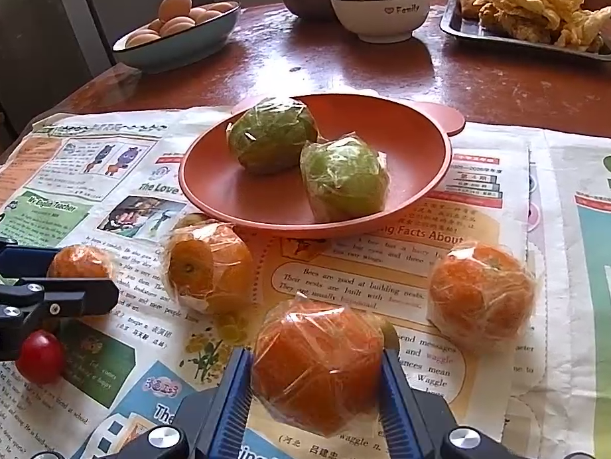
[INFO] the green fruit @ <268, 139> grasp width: 0.051 m
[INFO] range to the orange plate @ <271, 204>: 0.228 m
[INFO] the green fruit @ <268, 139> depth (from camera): 0.225 m
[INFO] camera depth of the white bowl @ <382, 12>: 0.352 m
